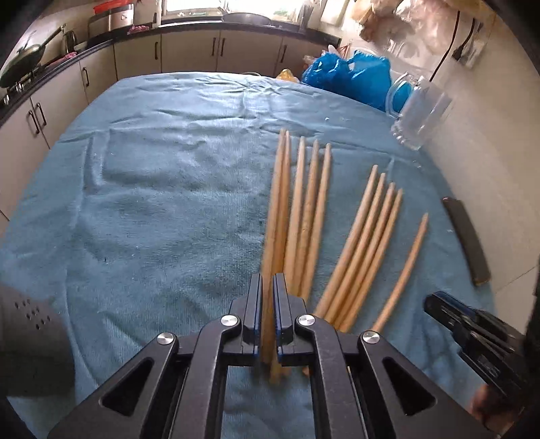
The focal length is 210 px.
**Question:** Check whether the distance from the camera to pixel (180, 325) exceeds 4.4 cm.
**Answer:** yes

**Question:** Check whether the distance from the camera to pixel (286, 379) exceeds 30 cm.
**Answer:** no

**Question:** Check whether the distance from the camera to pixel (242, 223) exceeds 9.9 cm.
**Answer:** yes

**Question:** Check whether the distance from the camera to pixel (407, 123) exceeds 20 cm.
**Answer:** yes

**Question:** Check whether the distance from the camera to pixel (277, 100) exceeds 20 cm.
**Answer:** yes

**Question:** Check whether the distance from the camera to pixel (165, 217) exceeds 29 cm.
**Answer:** no

